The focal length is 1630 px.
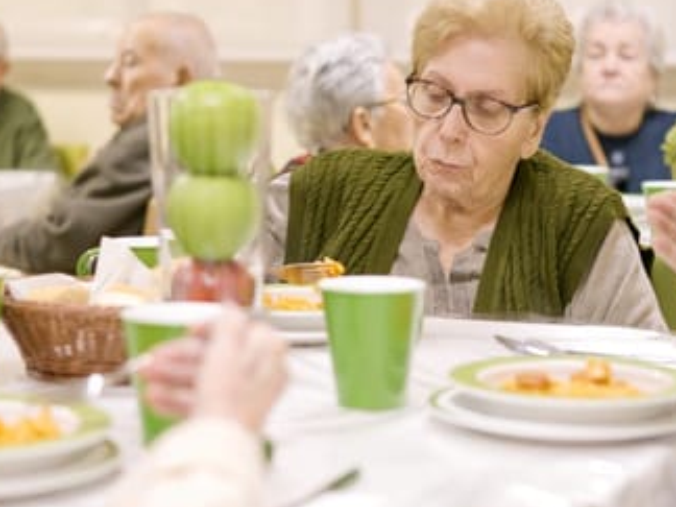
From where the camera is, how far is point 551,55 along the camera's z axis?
247 centimetres

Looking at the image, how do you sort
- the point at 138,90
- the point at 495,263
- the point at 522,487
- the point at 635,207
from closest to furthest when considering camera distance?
the point at 522,487
the point at 495,263
the point at 635,207
the point at 138,90

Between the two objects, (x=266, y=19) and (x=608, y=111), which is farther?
(x=266, y=19)

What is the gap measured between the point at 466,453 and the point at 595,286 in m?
1.00

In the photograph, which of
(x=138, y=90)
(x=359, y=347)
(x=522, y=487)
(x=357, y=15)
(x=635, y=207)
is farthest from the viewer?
(x=357, y=15)

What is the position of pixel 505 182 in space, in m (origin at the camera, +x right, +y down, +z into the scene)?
(0.26, -0.11, 2.48)

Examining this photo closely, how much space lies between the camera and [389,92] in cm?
361

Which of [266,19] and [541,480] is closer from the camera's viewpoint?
[541,480]

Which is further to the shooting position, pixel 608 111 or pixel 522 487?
pixel 608 111

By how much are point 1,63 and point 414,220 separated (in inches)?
170

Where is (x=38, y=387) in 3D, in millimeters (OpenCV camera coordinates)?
(-311, 139, 1686)

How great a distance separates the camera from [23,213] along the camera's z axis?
200 inches

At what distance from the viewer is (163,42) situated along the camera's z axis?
478 centimetres

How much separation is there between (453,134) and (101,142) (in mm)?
4549

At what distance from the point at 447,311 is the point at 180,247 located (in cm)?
93

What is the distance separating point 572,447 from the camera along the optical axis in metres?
1.47

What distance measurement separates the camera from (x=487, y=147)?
94.8 inches

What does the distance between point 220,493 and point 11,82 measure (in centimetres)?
609

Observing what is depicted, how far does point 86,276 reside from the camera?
2069 millimetres

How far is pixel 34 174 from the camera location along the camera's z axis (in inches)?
214

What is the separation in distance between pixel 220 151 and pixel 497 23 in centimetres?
100

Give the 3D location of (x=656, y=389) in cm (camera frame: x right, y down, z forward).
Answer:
(31, 13, 159)

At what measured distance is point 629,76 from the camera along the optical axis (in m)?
5.21
